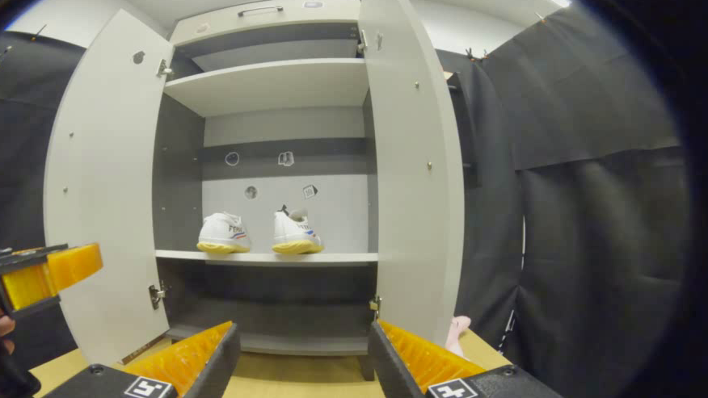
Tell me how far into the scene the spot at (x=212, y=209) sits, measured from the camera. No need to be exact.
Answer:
about 69cm
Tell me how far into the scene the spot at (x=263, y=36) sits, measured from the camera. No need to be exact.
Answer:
about 55cm
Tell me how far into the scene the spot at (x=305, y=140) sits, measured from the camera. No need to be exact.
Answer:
about 73cm
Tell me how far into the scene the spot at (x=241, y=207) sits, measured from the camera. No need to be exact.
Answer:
about 70cm
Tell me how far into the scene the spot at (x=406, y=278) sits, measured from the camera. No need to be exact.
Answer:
about 29cm
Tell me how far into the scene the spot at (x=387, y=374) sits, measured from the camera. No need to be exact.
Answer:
about 10cm
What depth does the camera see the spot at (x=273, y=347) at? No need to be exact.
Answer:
about 40cm
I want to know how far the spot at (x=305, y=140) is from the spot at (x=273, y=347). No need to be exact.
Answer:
about 62cm
